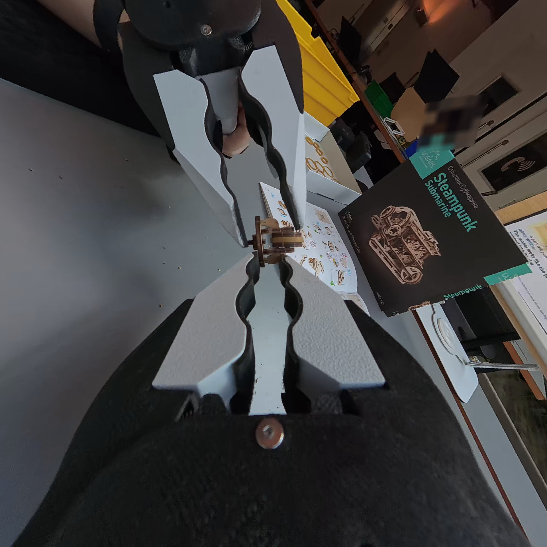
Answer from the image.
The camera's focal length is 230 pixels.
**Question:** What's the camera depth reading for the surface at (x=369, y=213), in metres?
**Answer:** 0.37 m

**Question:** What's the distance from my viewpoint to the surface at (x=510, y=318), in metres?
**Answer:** 0.35 m

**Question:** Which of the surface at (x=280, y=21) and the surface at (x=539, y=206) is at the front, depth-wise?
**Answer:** The surface at (x=280, y=21)

